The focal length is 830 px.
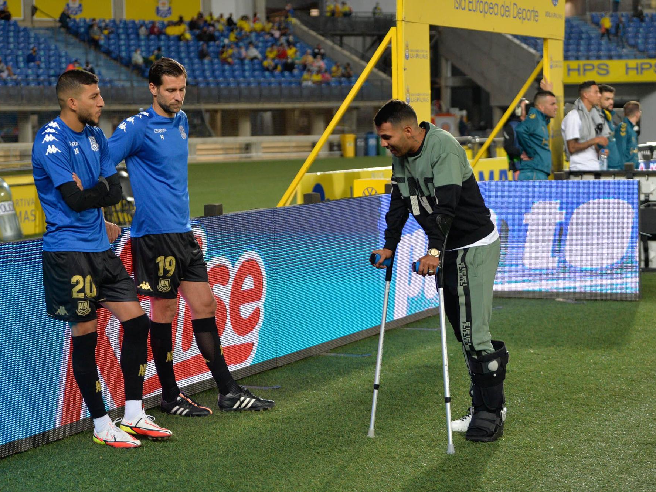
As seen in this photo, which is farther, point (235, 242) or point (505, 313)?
point (505, 313)

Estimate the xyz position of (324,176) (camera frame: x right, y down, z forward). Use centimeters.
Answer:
(-4, -77, 929)

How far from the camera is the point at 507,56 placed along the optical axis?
36.4 metres

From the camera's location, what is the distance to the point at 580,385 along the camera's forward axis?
5.62 m

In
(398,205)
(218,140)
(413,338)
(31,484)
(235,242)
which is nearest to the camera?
(31,484)

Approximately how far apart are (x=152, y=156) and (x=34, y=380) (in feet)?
4.69

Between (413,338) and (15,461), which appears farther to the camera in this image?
(413,338)

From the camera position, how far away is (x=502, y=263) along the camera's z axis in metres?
8.98

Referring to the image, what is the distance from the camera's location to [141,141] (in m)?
4.84

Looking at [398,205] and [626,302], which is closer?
[398,205]

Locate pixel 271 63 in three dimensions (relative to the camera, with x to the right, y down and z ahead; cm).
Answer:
(-242, -780, 3559)

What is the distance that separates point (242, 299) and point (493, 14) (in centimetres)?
598

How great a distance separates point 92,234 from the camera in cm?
439

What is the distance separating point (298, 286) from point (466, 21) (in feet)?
14.8

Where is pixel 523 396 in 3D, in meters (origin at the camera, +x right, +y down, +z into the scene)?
(1.27, 0.97, 5.41)

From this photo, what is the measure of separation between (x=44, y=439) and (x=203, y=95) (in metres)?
26.8

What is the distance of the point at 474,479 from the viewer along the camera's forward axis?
401cm

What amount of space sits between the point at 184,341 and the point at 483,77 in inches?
1362

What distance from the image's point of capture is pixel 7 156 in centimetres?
2551

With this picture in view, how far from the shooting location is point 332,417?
5.08 metres

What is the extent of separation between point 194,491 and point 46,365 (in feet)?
4.19

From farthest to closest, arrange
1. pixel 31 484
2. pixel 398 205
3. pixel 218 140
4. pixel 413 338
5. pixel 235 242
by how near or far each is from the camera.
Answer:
pixel 218 140 > pixel 413 338 > pixel 235 242 > pixel 398 205 > pixel 31 484

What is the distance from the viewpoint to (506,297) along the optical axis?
8921 mm
